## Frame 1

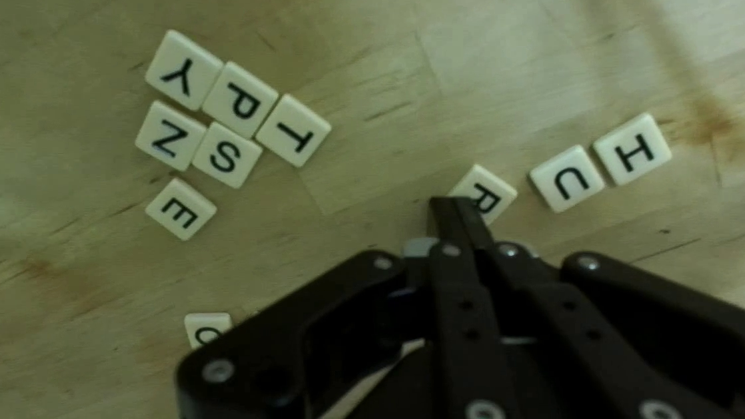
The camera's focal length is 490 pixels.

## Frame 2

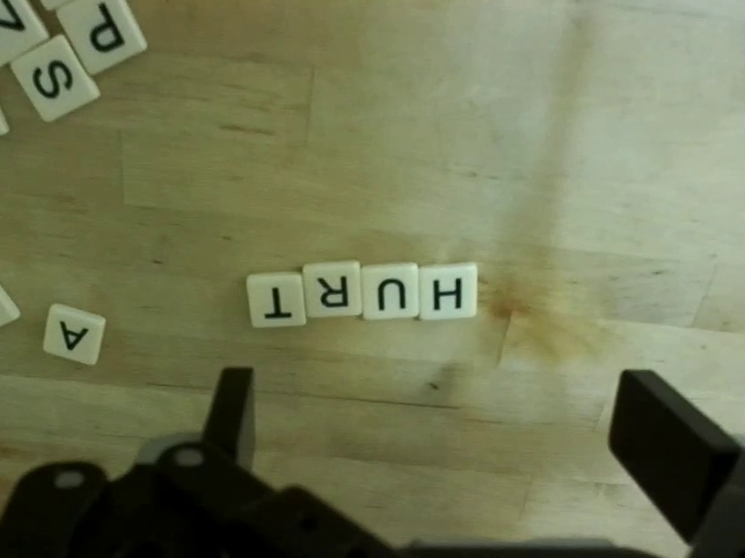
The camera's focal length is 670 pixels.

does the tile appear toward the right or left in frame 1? right
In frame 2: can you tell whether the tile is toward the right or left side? left
